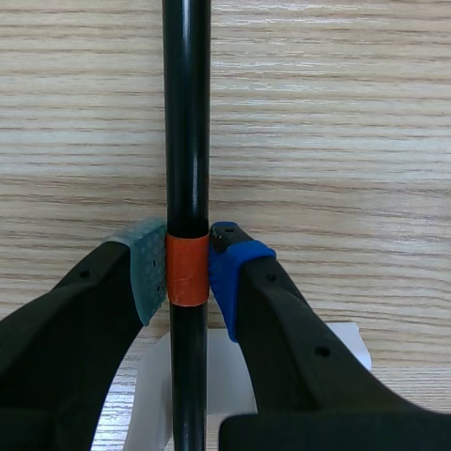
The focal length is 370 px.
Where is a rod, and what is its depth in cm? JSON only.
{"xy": [187, 113], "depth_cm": 9.2}
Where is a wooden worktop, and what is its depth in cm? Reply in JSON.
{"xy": [368, 141], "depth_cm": 11.7}
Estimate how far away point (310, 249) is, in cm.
13.2
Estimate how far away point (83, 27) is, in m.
0.102
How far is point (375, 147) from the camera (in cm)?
11.8
